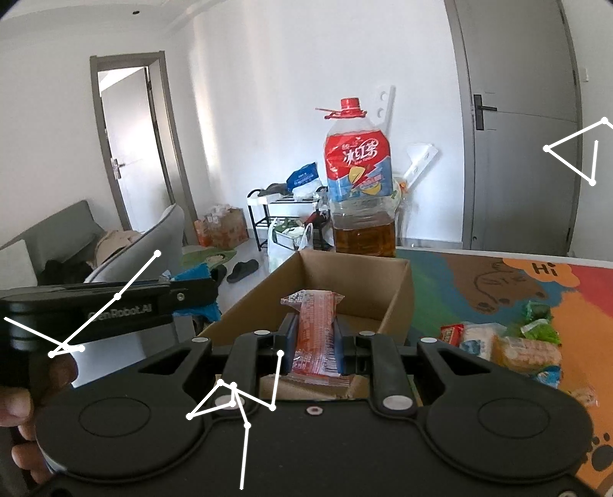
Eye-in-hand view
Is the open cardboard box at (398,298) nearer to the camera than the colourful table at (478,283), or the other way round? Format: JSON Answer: {"answer": "open cardboard box"}
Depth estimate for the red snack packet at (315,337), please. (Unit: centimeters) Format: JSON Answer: {"answer_cm": 12.3}
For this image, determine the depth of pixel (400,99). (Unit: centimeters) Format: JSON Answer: {"answer_cm": 159.6}
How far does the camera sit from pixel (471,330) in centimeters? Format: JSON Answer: {"answer_cm": 30.2}
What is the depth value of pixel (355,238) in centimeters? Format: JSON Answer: {"answer_cm": 47.2}
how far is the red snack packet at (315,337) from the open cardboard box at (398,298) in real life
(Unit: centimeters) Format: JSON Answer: {"answer_cm": 16.2}
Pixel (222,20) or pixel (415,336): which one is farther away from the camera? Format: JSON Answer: {"answer": "pixel (222,20)"}
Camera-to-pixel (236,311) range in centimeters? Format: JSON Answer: {"answer_cm": 28.9}
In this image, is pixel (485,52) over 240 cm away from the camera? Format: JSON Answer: {"answer": false}
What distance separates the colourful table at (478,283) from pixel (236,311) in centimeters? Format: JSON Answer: {"answer_cm": 37.5}
